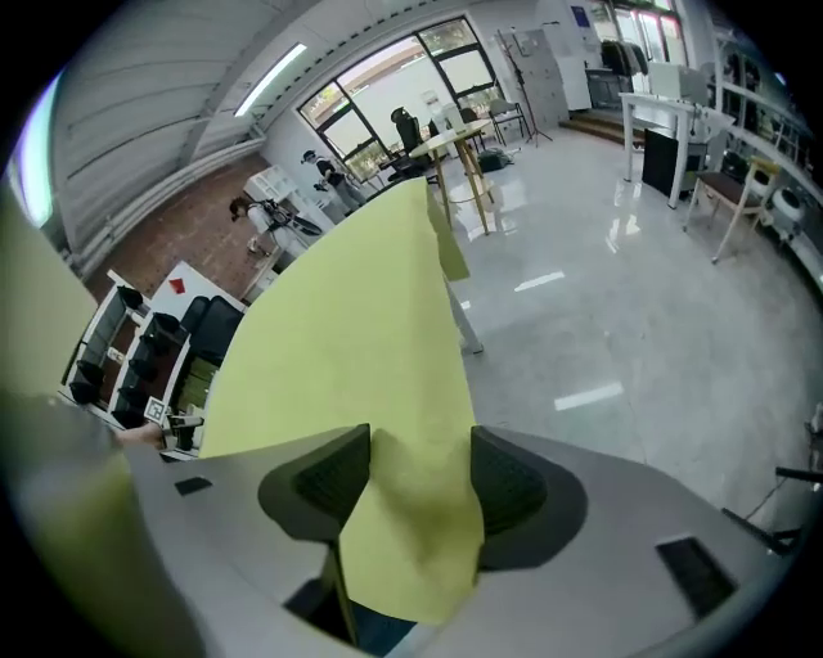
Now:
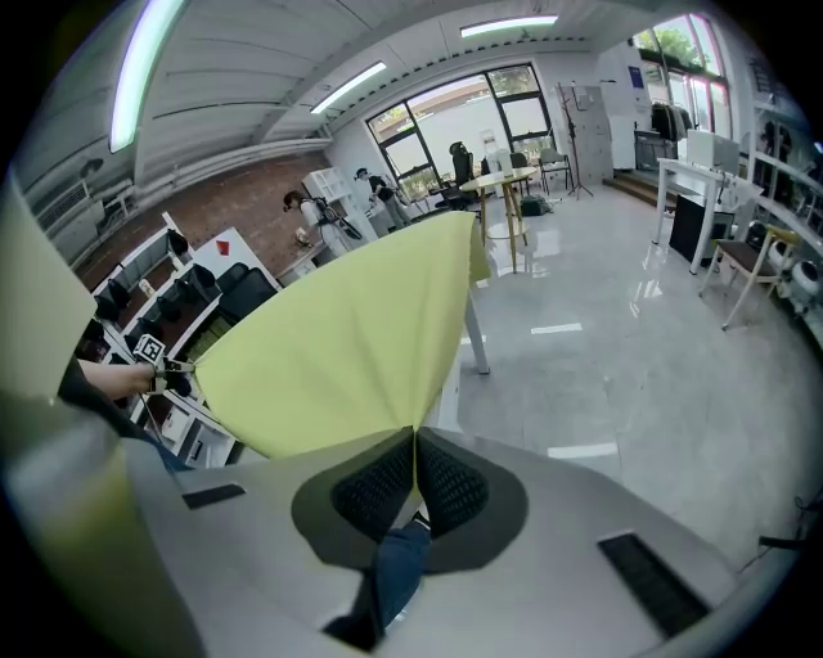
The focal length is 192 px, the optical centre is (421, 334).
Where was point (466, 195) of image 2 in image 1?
[418, 162]
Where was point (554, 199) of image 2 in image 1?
[513, 150]
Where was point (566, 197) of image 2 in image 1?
[524, 145]
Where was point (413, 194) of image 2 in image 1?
[363, 173]
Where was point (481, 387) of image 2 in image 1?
[478, 367]
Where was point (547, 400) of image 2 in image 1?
[548, 367]
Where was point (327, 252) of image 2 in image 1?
[285, 256]
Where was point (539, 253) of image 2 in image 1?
[506, 208]
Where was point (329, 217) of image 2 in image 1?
[280, 220]
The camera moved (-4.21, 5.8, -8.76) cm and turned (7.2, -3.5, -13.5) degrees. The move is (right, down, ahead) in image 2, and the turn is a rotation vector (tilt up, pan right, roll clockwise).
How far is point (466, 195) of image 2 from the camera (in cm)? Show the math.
Same point in image 1: (418, 162)
Lens distortion: too large to triangulate
Depth by eye ≈ 226.3 cm
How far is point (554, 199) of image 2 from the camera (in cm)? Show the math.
Same point in image 1: (513, 150)
Lens distortion: too large to triangulate
Depth by eye ≈ 223.7 cm
